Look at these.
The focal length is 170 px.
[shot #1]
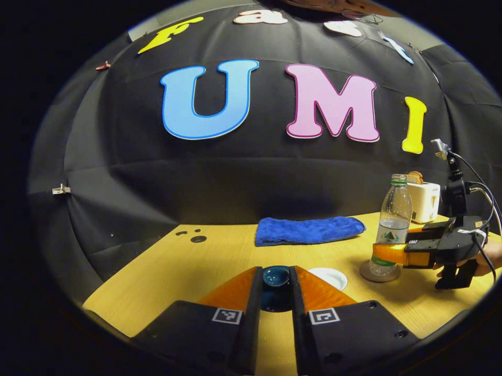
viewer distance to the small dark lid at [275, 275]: 4.9 inches
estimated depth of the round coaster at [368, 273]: 9.2 inches
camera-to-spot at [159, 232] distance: 23.0 inches
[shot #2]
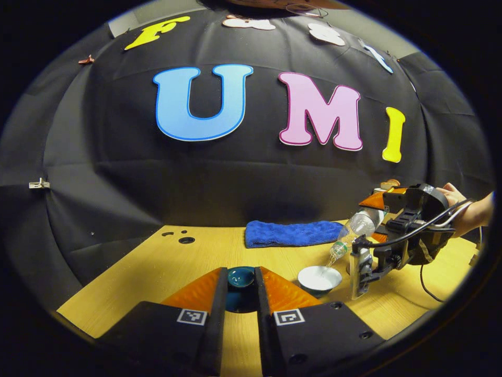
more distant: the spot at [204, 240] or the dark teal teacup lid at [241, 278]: the spot at [204, 240]
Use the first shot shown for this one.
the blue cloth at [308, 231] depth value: 19.0 inches
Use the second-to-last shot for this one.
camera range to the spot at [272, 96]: 17.0 inches
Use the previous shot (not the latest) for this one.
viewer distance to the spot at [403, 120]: 15.8 inches
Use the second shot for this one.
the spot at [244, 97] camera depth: 17.8 inches
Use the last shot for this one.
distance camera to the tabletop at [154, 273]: 10.9 inches
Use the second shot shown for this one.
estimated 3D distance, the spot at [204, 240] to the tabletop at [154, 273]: 9.0 inches
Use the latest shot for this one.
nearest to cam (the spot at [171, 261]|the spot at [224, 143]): the spot at [171, 261]
